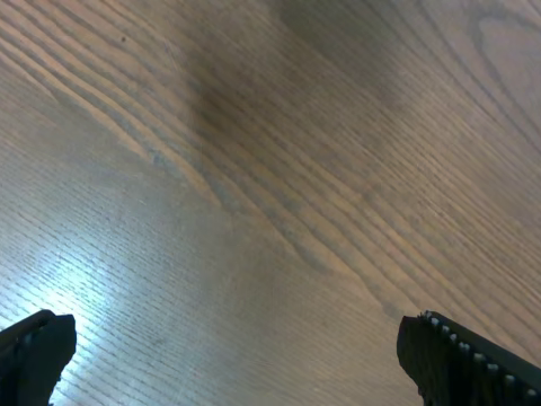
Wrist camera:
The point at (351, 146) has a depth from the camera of 11.7 in.
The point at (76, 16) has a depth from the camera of 9.4 in.
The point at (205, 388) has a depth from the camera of 10.9 in.
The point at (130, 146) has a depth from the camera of 10.0 in.
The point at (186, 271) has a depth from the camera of 10.6 in.
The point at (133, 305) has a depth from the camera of 10.2 in.
